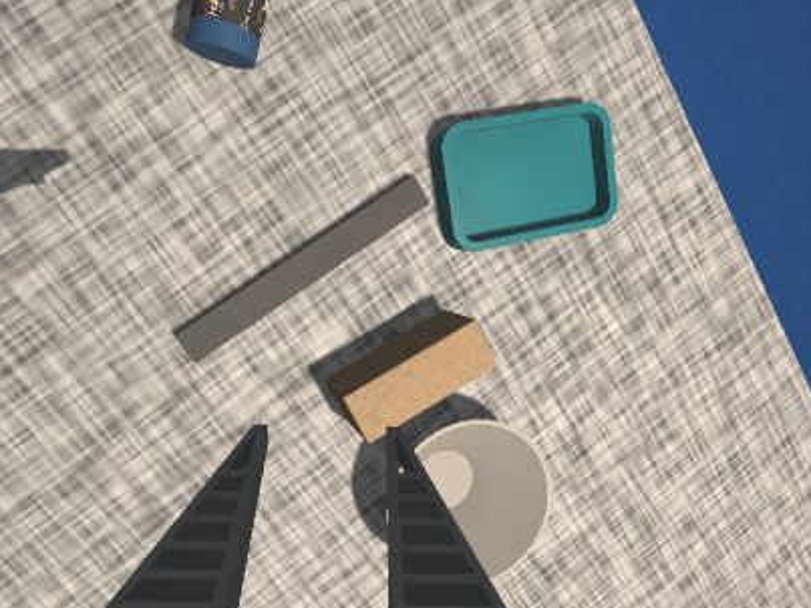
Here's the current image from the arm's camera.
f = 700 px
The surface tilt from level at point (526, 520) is 58°.
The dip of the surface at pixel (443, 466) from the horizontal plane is 0°.
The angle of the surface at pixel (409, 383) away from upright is 90°.
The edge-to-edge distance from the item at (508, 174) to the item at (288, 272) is 0.9 cm.
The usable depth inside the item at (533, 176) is 1.8 cm.
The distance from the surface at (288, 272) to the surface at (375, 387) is 10.3 cm.
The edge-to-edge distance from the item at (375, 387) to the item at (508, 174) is 4.6 cm.
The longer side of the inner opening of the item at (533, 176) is 12.3 cm.
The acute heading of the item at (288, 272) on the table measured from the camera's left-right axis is 32°.
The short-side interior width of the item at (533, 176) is 7.8 cm.
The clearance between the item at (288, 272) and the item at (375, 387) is 6.6 cm.
